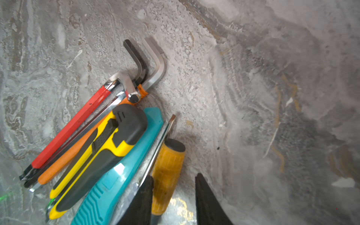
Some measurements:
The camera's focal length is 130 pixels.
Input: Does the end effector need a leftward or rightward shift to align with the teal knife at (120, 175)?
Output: Left, no doubt.
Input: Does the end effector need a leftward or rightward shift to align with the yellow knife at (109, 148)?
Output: Left, no doubt.
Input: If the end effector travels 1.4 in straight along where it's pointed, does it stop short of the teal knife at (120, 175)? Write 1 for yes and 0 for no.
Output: 0
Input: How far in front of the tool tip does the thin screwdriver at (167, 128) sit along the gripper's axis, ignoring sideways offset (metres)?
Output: 0.038 m forward.
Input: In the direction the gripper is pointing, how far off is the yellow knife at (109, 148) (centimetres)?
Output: 1.6 cm from the fingertips.
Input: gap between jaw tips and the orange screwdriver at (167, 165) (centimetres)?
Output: The gap is 1.1 cm.
